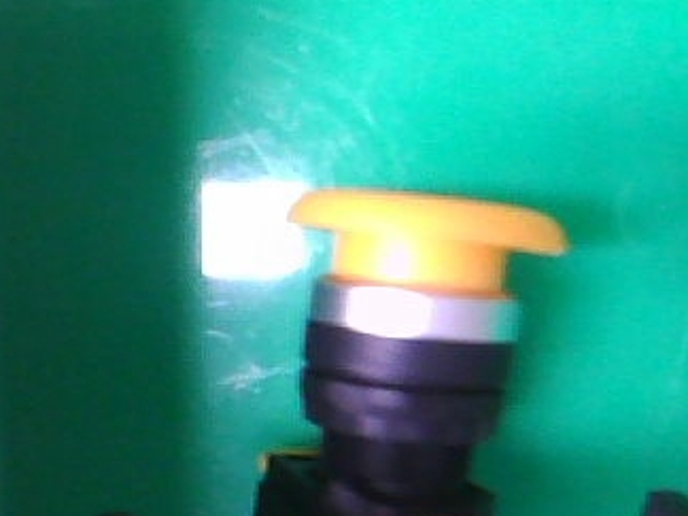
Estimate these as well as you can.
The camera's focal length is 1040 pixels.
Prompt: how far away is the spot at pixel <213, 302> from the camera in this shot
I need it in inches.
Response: About 6 in from the camera.

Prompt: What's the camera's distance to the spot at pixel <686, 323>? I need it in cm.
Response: Somewhere near 16 cm.

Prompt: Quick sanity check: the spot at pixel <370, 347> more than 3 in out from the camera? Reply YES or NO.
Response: YES

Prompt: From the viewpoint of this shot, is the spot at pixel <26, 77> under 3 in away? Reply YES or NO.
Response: NO

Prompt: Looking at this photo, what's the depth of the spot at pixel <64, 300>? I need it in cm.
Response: It's roughly 16 cm from the lens.

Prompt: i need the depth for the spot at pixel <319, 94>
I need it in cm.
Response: Depth: 16 cm.

